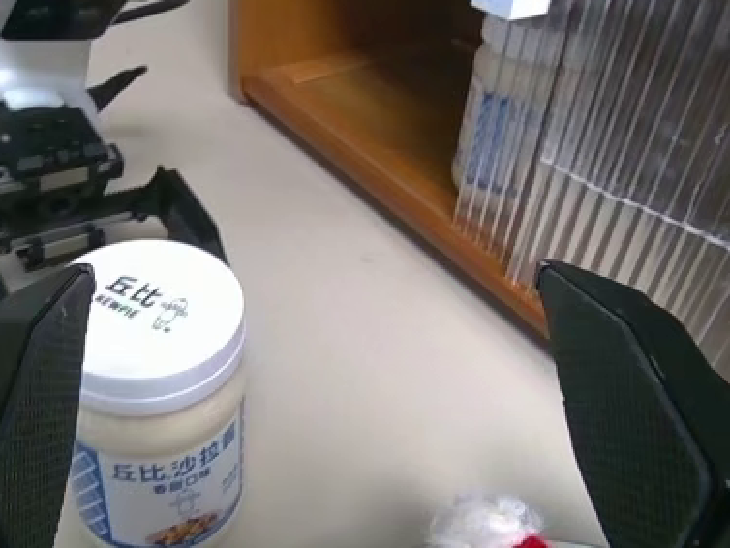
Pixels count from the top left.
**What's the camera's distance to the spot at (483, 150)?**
It's roughly 327 millimeters from the lens.

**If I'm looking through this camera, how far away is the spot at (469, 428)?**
Depth: 299 millimeters.

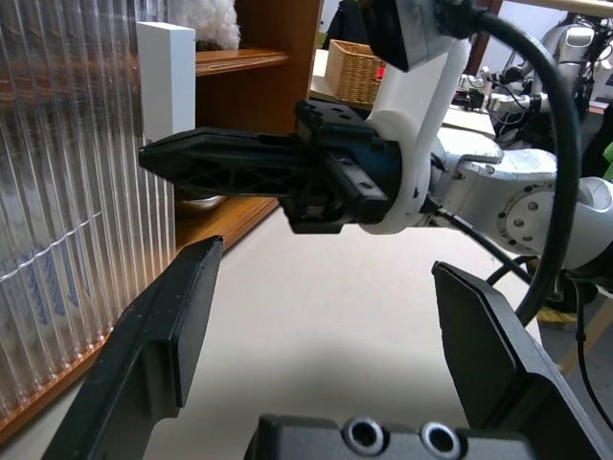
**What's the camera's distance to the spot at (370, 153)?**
It's roughly 170 millimeters from the lens.

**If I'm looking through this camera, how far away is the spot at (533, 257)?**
Depth: 244 millimeters.

